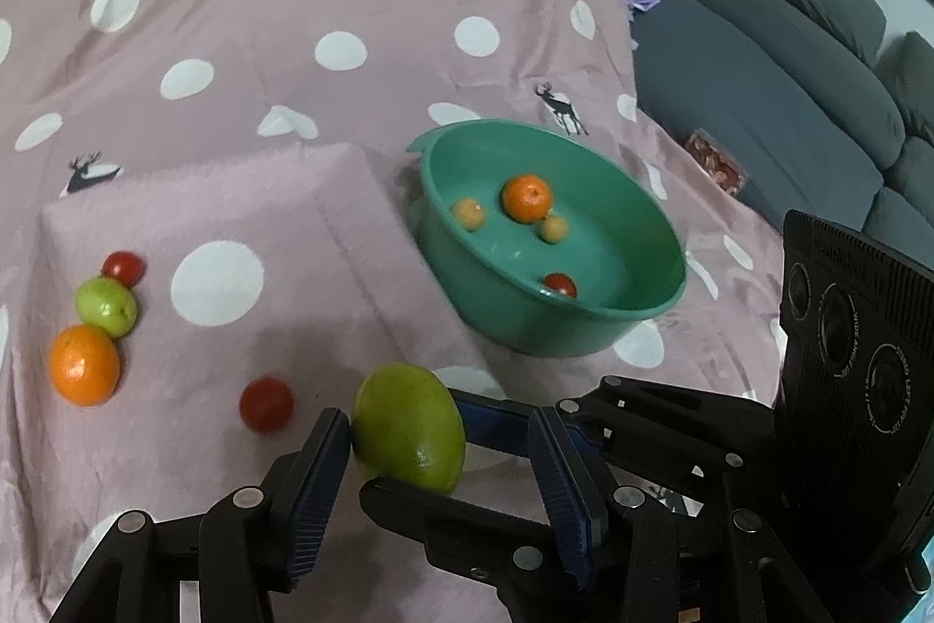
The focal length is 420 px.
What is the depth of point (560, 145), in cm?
34.5
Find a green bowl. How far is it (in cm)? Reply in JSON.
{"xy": [555, 337], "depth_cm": 24.3}
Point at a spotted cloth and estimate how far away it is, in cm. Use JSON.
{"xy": [283, 129], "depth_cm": 33.2}
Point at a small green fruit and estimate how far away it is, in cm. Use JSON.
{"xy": [105, 307], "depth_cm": 19.1}
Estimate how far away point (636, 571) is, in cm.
5.6
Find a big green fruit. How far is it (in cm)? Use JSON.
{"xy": [409, 429], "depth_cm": 11.2}
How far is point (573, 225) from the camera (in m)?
0.375
